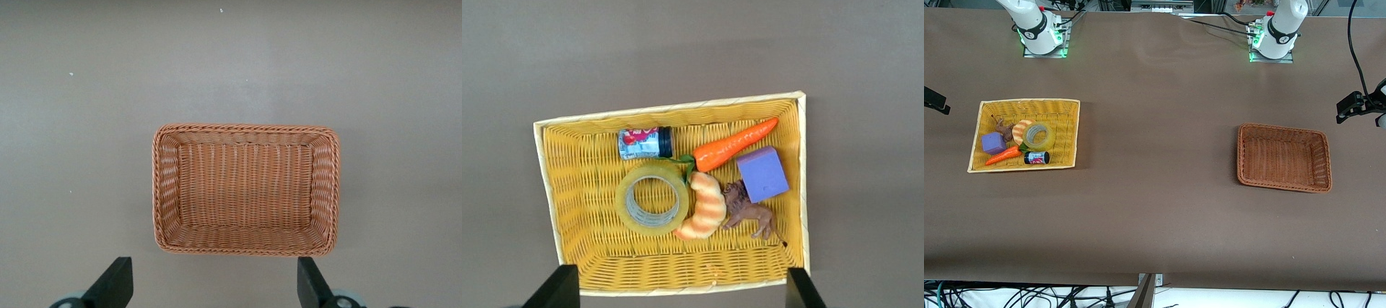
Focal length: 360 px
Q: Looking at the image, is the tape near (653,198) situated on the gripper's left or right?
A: left
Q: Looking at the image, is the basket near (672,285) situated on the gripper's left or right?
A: left
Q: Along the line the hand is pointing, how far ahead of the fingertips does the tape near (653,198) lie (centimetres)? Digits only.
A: 42.0
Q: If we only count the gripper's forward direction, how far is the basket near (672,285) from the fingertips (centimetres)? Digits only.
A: 36.8
